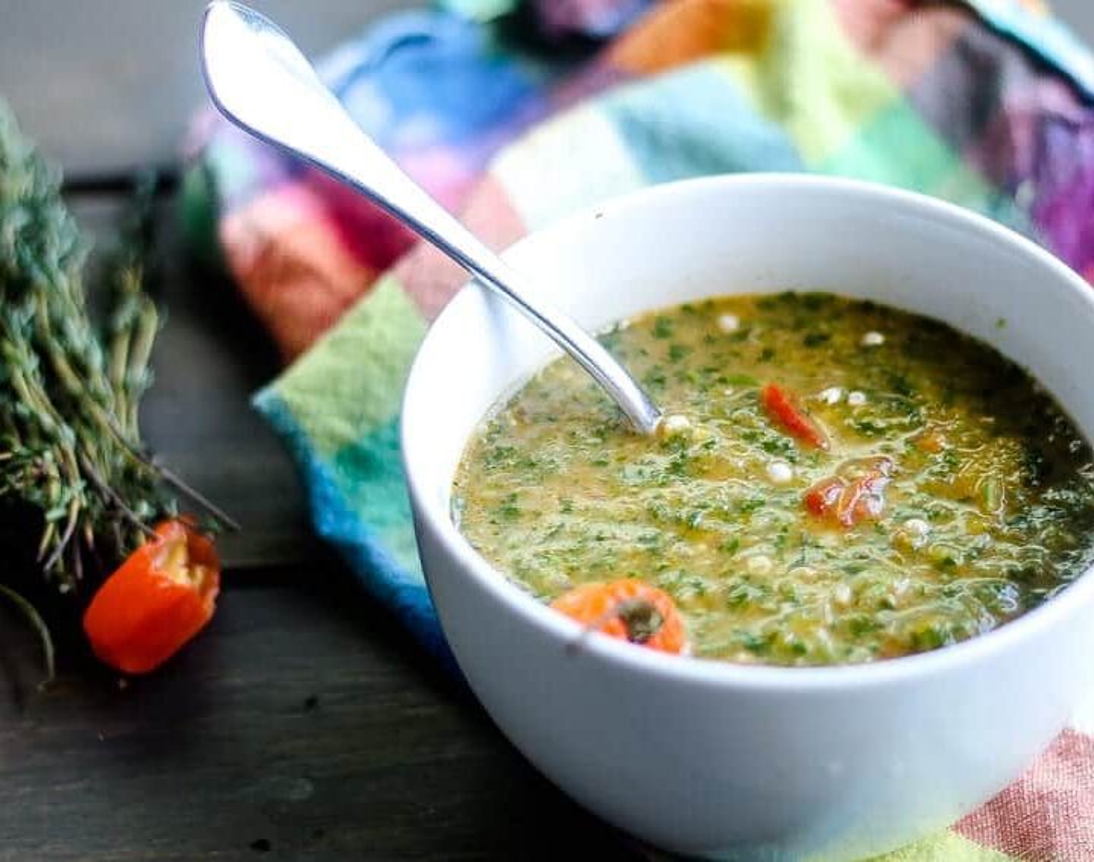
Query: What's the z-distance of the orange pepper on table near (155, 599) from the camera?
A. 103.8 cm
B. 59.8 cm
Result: B.
